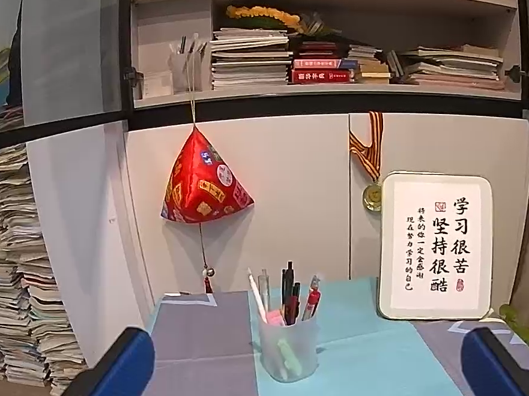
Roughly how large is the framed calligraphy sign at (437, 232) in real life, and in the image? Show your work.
Actual size: about 24.2 cm
Edge pixels: (433, 320), (441, 173)
Size in the image = sqrt((441 - 433)^2 + (320 - 173)^2) = 147 px
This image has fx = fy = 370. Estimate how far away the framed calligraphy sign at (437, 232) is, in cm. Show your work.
Distance = focal length * actual size / size in the image = 370 * 24.2 / 147 = 60.9 cm
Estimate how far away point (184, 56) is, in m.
0.741
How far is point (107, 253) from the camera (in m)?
0.769
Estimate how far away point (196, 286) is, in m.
0.893
